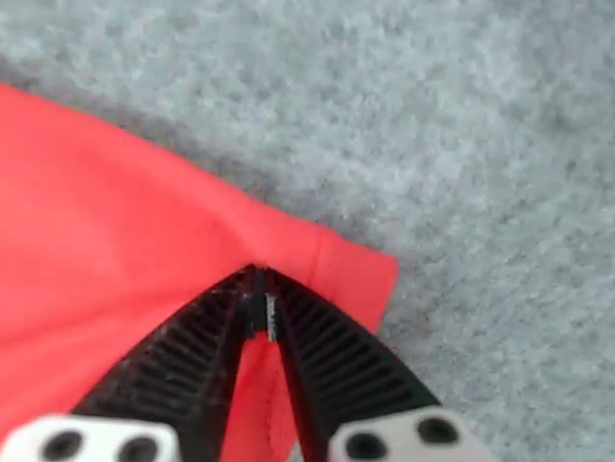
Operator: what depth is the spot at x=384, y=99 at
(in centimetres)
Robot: 11
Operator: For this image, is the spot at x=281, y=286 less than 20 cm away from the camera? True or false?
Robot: true
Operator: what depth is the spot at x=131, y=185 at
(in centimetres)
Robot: 11
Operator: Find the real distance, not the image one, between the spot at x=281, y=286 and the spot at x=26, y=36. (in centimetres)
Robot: 8
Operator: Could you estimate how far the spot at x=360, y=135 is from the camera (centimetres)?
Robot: 11
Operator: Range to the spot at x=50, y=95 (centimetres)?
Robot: 10
